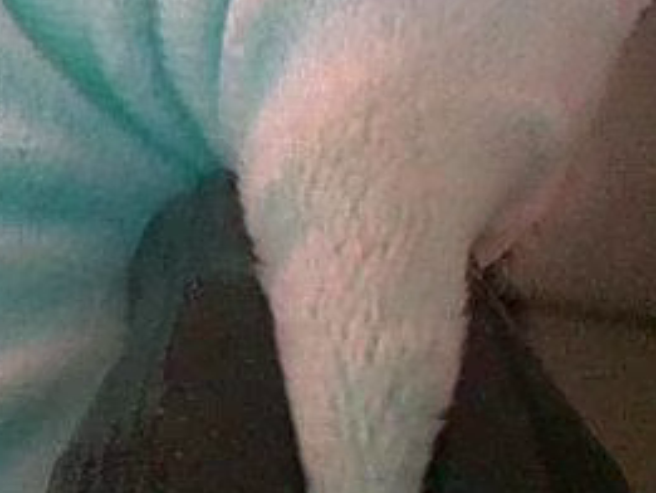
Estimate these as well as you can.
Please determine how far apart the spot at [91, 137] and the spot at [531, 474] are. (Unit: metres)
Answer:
0.058
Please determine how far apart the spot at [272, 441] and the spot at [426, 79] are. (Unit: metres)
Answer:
0.029
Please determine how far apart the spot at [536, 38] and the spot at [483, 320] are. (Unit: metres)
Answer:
0.027
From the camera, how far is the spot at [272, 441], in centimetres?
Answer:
6.5
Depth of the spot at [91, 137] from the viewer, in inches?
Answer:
4.0
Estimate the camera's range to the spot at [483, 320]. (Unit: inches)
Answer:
2.8
